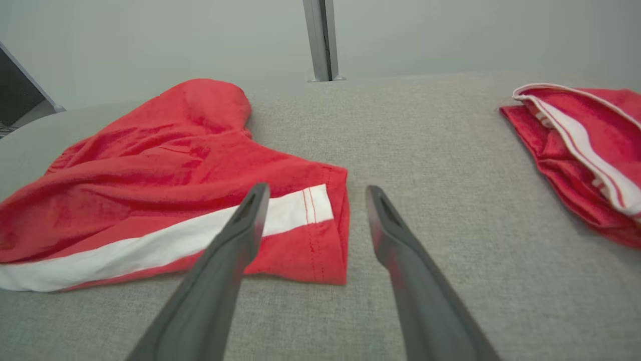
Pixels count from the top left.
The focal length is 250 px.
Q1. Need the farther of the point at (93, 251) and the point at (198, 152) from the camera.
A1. The point at (198, 152).

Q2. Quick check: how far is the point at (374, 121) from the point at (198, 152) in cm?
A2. 17.7 cm.

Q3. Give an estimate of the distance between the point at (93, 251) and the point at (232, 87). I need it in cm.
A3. 19.1 cm.

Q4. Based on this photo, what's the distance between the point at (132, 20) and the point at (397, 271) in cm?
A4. 86.7 cm.

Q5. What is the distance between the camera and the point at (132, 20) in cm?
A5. 62.2 cm.

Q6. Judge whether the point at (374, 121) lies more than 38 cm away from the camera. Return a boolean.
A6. False

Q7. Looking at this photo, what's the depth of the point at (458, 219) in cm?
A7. 16.8 cm.

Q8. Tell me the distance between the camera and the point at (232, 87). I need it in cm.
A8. 26.5 cm.

